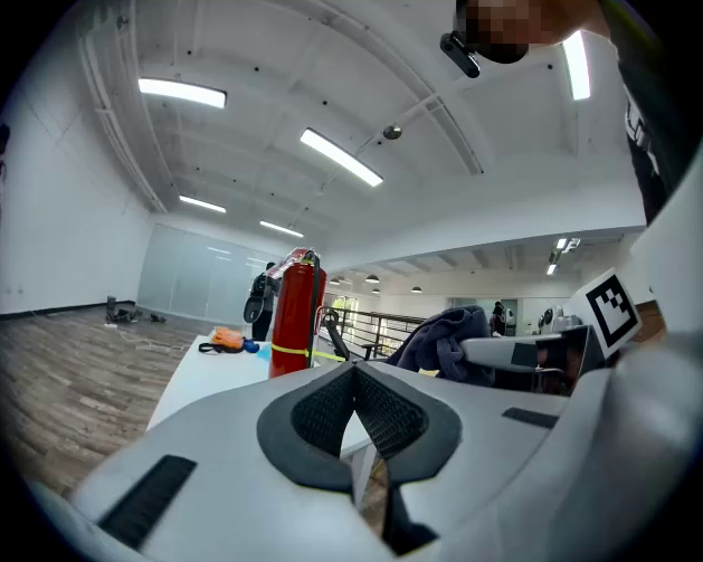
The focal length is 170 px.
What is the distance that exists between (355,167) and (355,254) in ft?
8.801

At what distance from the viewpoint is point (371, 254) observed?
13.418ft

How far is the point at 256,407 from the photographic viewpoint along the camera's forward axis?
0.180ft

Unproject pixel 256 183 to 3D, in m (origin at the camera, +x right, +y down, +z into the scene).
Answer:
(-2.388, -2.442, 3.568)

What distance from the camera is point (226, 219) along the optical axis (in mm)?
4196

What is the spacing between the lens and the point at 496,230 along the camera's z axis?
2030mm

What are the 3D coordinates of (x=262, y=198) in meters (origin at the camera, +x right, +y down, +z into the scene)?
(-2.452, -2.267, 4.042)

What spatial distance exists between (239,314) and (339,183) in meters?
4.387

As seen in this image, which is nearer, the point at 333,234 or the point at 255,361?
the point at 255,361

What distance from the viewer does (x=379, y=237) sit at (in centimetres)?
392.5

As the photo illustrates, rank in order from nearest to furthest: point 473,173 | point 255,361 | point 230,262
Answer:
point 255,361, point 473,173, point 230,262

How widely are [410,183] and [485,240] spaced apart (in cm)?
191.3

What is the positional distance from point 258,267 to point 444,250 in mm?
4923

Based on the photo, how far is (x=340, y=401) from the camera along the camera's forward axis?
0.088 m

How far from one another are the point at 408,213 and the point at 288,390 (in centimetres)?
378.1

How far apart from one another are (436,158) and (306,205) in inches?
128.91

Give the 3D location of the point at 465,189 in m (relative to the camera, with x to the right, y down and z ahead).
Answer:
(1.991, -1.608, 2.400)

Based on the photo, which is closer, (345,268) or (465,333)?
(465,333)

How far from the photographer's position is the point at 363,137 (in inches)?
89.49

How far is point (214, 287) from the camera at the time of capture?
3880mm

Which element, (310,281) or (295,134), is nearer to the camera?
(310,281)

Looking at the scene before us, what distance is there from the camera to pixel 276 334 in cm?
42.2

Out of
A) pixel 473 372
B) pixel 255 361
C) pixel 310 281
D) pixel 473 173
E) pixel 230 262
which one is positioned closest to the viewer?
pixel 473 372
